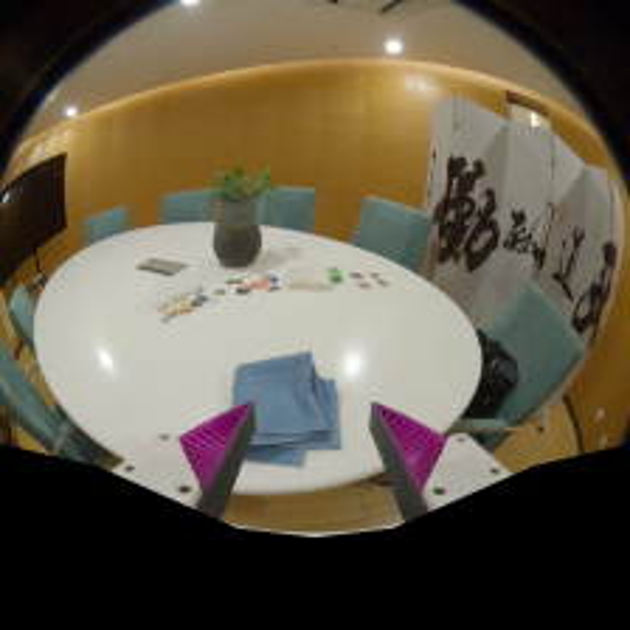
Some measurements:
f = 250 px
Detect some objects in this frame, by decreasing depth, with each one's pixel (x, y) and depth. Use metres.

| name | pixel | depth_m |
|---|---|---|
| teal chair | [184, 206] | 1.727 |
| teal chair | [293, 209] | 1.716 |
| teal chair | [392, 232] | 1.414 |
| gray notebook | [156, 265] | 0.956 |
| dark gray vase | [237, 240] | 0.864 |
| green plant | [232, 187] | 0.743 |
| black backpack | [499, 375] | 0.662 |
| blue folded cloth | [296, 412] | 0.423 |

